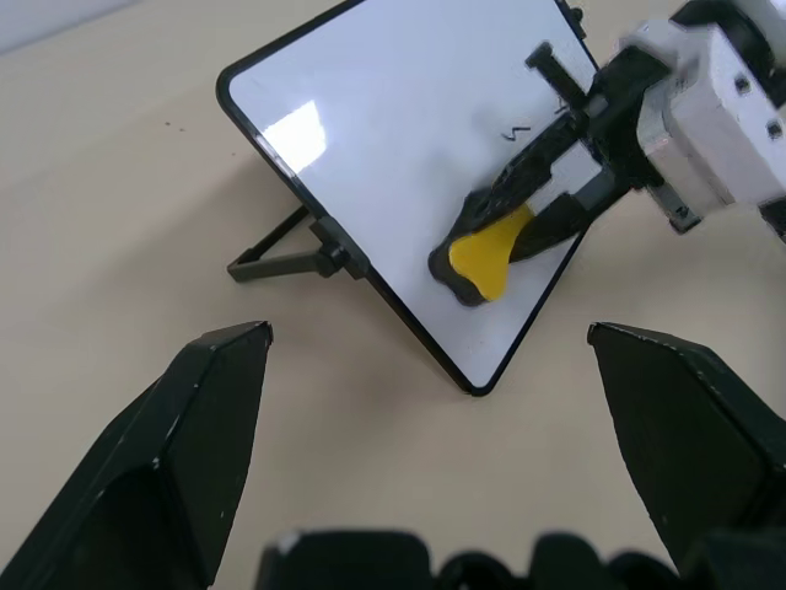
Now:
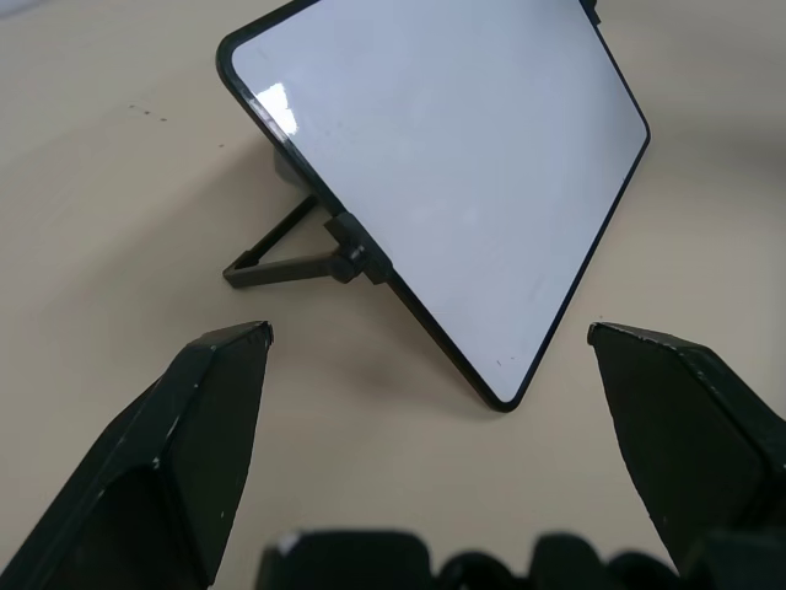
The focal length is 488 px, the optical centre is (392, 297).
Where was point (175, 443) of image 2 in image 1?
on the gripper
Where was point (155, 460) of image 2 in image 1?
on the gripper
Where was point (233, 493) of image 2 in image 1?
on the gripper
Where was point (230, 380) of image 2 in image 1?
on the gripper
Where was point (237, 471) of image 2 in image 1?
on the gripper
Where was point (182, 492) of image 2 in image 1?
on the gripper
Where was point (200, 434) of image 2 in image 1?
on the gripper
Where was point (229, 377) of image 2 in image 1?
on the gripper
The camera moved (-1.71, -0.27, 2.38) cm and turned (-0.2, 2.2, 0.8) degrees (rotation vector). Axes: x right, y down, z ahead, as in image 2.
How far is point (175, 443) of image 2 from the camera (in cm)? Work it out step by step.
Same point in image 1: it moves with the camera, so can't triangulate
Estimated depth ≈ 6.0 cm
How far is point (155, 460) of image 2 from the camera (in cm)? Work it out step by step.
Same point in image 1: it moves with the camera, so can't triangulate
Estimated depth ≈ 5.7 cm
